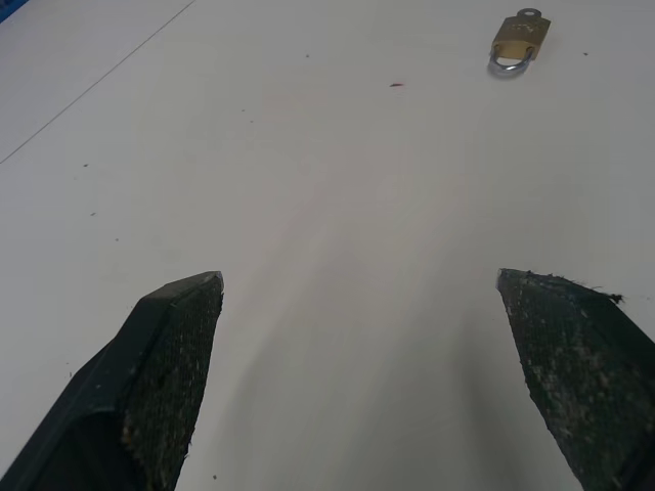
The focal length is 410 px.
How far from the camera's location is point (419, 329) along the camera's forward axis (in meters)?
0.14

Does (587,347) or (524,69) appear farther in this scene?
(524,69)

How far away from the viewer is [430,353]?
5.38 inches

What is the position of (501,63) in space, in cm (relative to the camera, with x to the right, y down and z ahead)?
(9.3, -9.8, 21.1)

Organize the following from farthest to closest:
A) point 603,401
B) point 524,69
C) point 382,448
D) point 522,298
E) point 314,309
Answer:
point 524,69 > point 314,309 > point 382,448 > point 522,298 > point 603,401

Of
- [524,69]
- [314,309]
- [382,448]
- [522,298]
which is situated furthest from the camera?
[524,69]

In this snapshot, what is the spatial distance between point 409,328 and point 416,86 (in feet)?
0.45

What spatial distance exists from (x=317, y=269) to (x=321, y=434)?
0.06 m

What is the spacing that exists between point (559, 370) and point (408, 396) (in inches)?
2.43

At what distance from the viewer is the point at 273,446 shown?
0.404 ft

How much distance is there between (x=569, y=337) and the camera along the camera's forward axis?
2.87 inches

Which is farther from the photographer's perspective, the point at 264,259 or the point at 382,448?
the point at 264,259

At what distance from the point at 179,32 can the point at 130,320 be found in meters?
0.31

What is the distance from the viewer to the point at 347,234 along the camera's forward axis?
174mm

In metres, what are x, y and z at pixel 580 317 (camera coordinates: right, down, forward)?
(0.045, 0.012, 0.070)

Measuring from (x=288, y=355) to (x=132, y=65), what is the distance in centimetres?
26.7

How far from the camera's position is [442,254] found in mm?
157

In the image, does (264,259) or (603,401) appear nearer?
(603,401)

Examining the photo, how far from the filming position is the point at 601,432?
0.214 ft

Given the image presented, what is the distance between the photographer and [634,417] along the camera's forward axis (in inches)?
2.32

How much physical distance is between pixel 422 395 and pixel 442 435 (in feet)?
0.05

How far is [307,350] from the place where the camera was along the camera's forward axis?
0.482 feet

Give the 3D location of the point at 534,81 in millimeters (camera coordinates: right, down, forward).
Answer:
(104, -84, 199)
